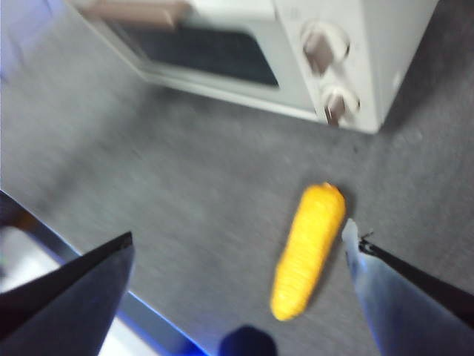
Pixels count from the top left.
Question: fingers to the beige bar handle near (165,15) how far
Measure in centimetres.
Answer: 21.7 cm

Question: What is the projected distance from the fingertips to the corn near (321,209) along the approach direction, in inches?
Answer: 7.1 in

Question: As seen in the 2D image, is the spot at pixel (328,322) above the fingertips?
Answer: no

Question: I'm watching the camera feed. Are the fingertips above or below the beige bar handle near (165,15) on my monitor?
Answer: below

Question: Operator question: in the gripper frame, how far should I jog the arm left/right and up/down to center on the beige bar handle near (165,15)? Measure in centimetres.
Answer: 6.2 cm left / 9.6 cm up

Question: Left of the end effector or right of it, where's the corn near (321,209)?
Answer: right

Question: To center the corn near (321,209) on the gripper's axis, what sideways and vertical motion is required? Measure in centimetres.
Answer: 7.8 cm right / 7.7 cm down

